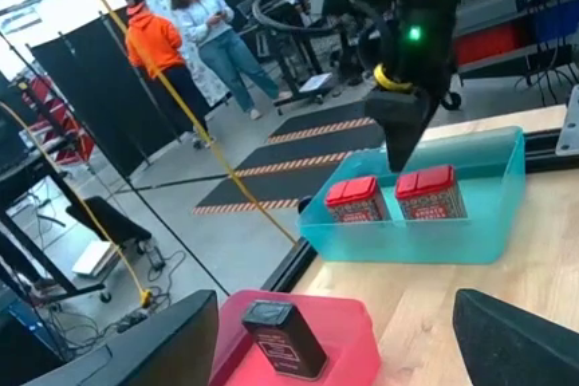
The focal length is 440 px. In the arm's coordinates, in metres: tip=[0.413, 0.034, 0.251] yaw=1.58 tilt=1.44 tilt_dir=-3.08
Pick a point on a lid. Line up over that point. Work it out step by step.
Lid: pixel (430, 180)
Spot straight below the gripper: below the picture
Gap right in the picture ≈ 0.089 m
Gap up in the picture ≈ 0.373 m
Picture right, in the arm's axes = (cos(yaw), sin(yaw)) = (cos(1.58), sin(1.58)) = (-0.009, 1.000)
Picture up, in the arm's axes = (-sin(yaw), cos(yaw)) = (-1.000, -0.009)
Move = gap right × picture right + gap up × picture up = 0.089 × (-0.009, 1.000) + 0.373 × (-1.000, -0.009) = (-0.374, 0.086) m
Target = tip + move = (0.413, 0.034) + (-0.374, 0.086) = (0.039, 0.120) m
Distance to move = √((-0.374)² + 0.086²) = 0.384 m
Lined up already (within 0.02 m)? 0.384 ≥ 0.02, so no
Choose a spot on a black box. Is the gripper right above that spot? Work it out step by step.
Black box: pixel (272, 320)
Spot straight below the gripper: below the picture
Gap right in the picture ≈ -0.106 m
Gap up in the picture ≈ 0.237 m
Picture right, in the arm's axes = (cos(yaw), sin(yaw)) = (cos(1.58), sin(1.58)) = (-0.009, 1.000)
Picture up, in the arm's axes = (-sin(yaw), cos(yaw)) = (-1.000, -0.009)
Move = gap right × picture right + gap up × picture up = -0.106 × (-0.009, 1.000) + 0.237 × (-1.000, -0.009) = (-0.236, -0.108) m
Target = tip + move = (0.413, 0.034) + (-0.236, -0.108) = (0.177, -0.074) m
Distance to move = √((-0.236)² + (-0.108)²) = 0.260 m
Lined up (within 0.02 m)? 0.260 ≥ 0.02, so no
